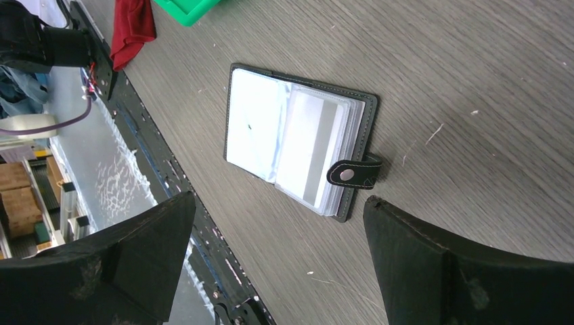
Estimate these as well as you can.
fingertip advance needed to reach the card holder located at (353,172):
36 mm.
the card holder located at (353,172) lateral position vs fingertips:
Right: 49 mm.
